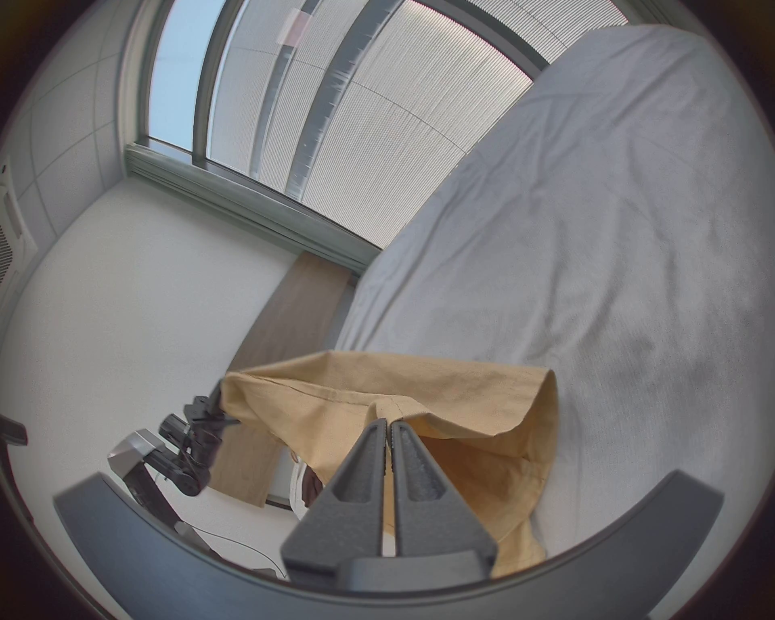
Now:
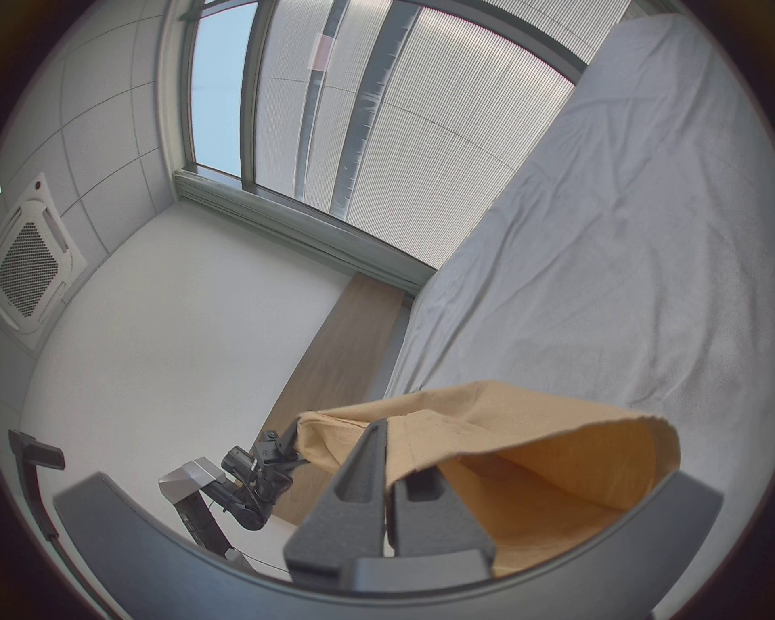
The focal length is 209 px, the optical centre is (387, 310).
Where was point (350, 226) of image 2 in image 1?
[301, 205]
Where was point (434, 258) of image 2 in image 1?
[383, 238]
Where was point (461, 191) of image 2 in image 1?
[409, 175]
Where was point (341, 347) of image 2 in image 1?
[285, 325]
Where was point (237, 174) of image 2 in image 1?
[189, 149]
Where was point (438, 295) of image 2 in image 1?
[380, 273]
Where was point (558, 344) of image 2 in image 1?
[466, 309]
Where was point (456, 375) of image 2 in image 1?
[385, 344]
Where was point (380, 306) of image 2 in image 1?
[326, 284]
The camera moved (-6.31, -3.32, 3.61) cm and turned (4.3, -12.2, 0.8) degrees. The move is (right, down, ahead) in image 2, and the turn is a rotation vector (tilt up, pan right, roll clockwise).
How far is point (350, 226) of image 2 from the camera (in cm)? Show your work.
In image 1: (301, 205)
Lens distortion: too large to triangulate
Estimated depth ~ 141.0 cm
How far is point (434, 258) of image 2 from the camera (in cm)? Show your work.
In image 1: (383, 238)
Lens distortion: small
Without the rotation = (383, 238) rotated by (-4.3, 12.2, -0.8) degrees = (427, 254)
Parallax in x = 427 - 434 = -7 px, too small to triangulate
Estimated depth ~ 135.2 cm
